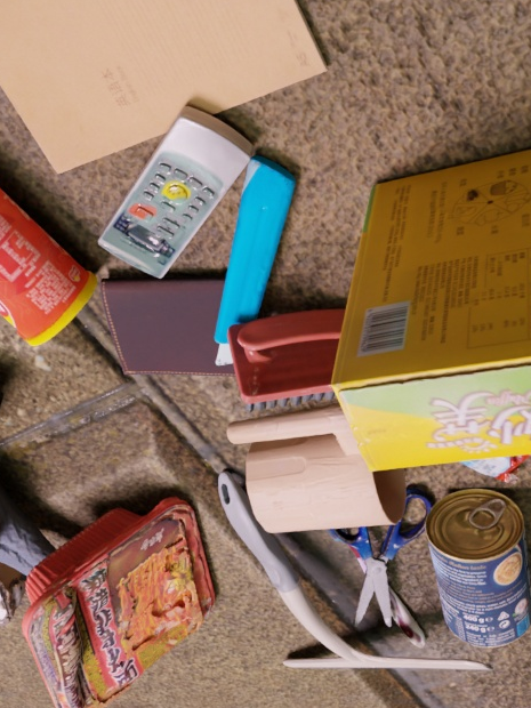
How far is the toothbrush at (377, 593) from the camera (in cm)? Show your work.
Edges: (413, 532), (413, 645)
True span across the view ≈ 10.0 cm
Span in pixels = 645 - 532 = 113 px
Focal length ≈ 1050 px
Depth = focal length × true span / span in pixels = 1050 × 10.0 / 113 = 92.9 cm
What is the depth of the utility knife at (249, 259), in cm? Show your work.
Edges: (271, 160), (230, 364)
True span across the view ≈ 14.7 cm
Span in pixels = √((271 - 230)² + (364 - 160)²) = 208 px
Depth = focal length × true span / span in pixels = 1050 × 14.7 / 208 = 74.2 cm
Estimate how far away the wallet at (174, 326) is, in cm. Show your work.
Edges: (100, 295), (222, 295)
True span across the view ≈ 9.4 cm
Span in pixels = 222 - 100 = 122 px
Depth = focal length × true span / span in pixels = 1050 × 9.4 / 122 = 80.9 cm
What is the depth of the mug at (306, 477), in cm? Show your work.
Edges: (244, 474), (405, 474)
True span across the view ≈ 12.3 cm
Span in pixels = 405 - 244 = 161 px
Depth = focal length × true span / span in pixels = 1050 × 12.3 / 161 = 80.2 cm
